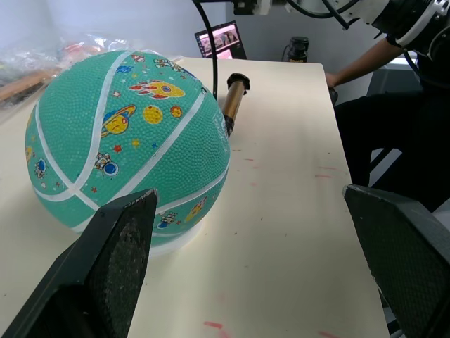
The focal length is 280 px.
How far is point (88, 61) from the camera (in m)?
0.203
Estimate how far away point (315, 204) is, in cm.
31.4
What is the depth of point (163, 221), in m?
0.195
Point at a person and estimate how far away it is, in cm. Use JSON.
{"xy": [380, 112], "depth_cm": 85.2}
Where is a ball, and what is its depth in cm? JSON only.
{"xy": [126, 134], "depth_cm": 17.1}
